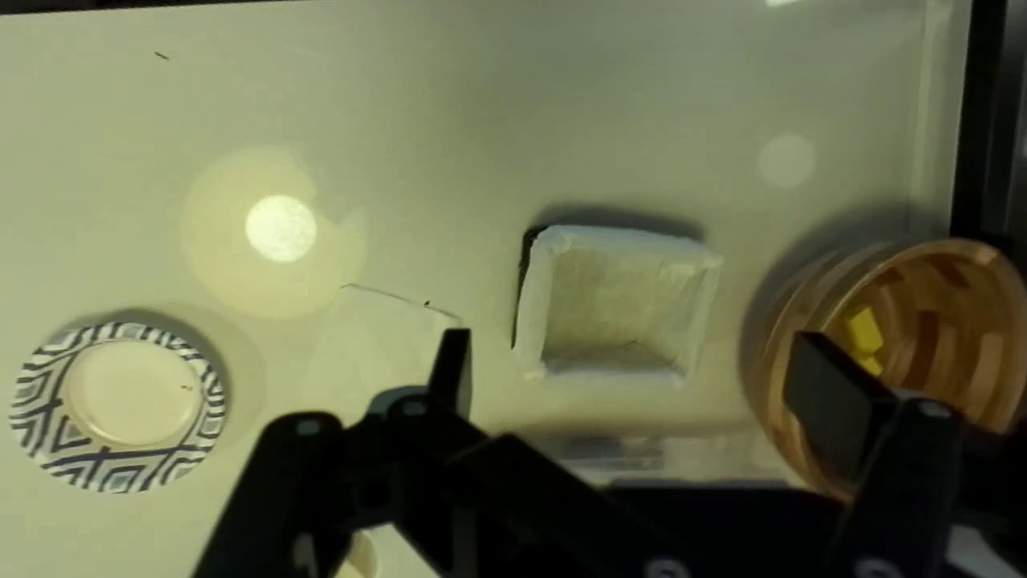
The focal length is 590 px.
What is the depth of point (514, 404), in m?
0.629
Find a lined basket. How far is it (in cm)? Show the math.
Position in the image: (618, 308)
Endpoints: (612, 378), (622, 229)
Apparent size = √((622 − 612)² + (378 − 229)²) = 149 px
Real size ≈ 14.7 cm
Distance from the camera = focal length × real size / apparent size = 590 × 14.7 / 149 = 58.2 cm
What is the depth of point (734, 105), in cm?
61.4
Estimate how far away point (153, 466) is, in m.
0.512
